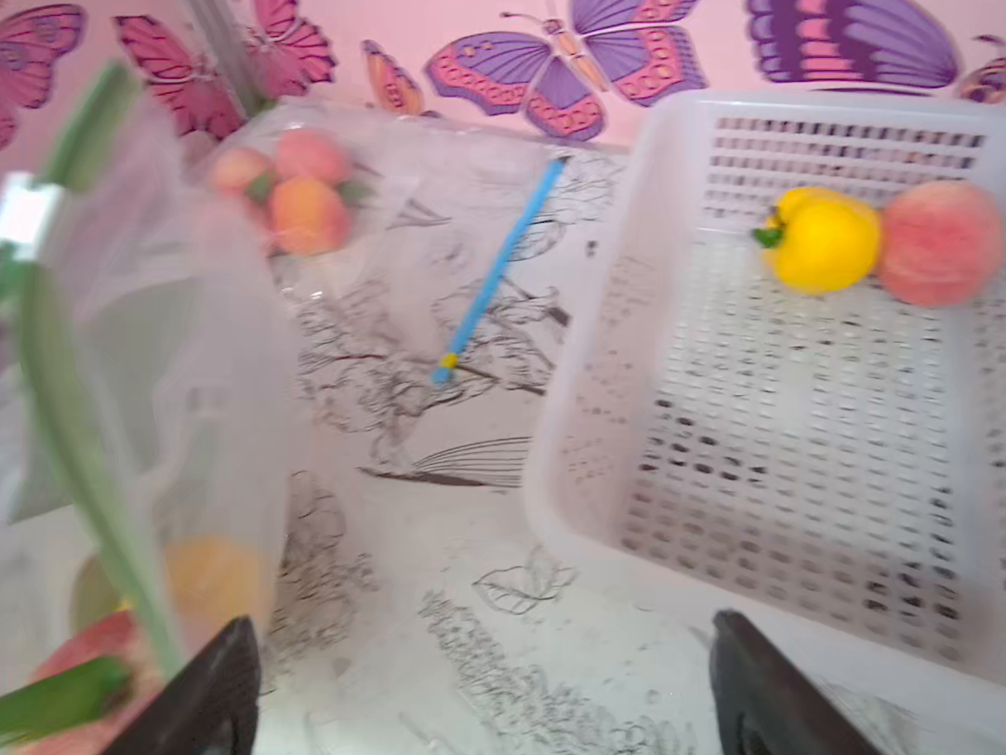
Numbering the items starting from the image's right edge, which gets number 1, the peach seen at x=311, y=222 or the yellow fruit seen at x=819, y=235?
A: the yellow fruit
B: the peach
A

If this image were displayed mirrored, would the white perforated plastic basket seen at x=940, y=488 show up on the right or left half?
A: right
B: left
B

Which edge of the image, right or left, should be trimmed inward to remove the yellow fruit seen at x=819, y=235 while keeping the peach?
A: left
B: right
B

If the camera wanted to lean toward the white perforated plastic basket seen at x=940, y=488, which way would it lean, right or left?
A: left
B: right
B

